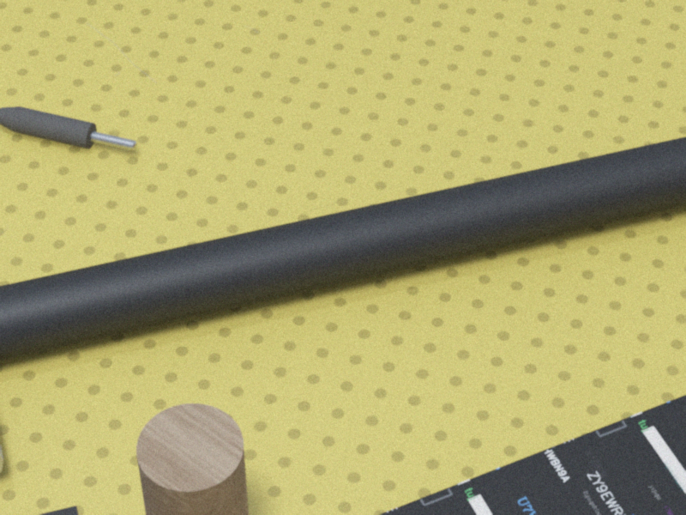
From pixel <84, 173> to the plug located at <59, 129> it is 0.020 m.
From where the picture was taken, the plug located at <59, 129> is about 0.654 m away.
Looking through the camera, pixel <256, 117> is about 0.671 m away.
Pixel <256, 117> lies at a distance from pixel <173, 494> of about 0.215 m.
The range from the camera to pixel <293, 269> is 0.594 m.
